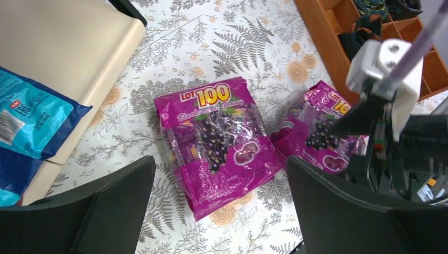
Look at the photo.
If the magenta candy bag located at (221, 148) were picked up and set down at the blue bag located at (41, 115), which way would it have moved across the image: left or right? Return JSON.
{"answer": "left"}
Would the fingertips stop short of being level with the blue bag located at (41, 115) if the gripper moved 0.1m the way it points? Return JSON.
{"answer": false}
